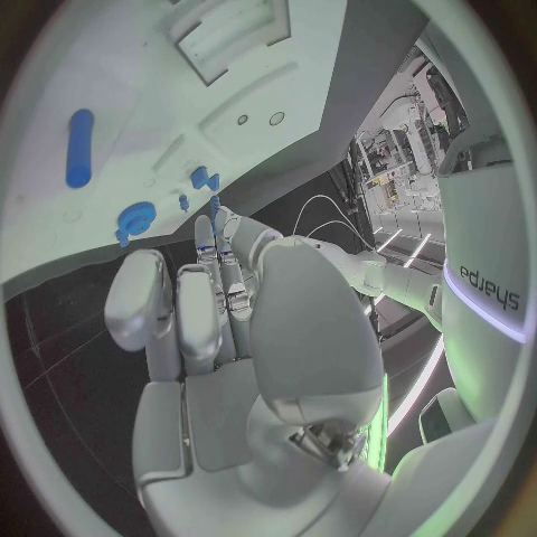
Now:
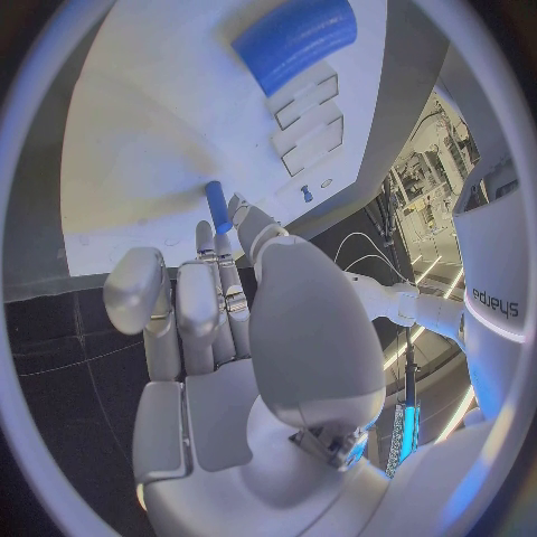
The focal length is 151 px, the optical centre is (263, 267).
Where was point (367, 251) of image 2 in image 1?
[332, 216]
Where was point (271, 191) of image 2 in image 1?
[194, 126]
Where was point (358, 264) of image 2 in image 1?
[322, 230]
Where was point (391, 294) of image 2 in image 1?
[356, 263]
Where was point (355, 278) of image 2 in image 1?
[317, 244]
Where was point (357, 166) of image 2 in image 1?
[321, 106]
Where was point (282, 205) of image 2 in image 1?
[218, 149]
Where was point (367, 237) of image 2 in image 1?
[332, 201]
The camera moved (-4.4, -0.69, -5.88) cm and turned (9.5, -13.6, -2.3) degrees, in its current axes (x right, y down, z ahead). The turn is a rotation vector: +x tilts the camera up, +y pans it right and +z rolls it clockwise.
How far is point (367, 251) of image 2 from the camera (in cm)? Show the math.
Match in image 1: (332, 216)
Lens distortion: too large to triangulate
Depth ≈ 64.5 cm
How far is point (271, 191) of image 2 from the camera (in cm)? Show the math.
Match in image 1: (194, 126)
Lens distortion: too large to triangulate
Depth ≈ 20.3 cm
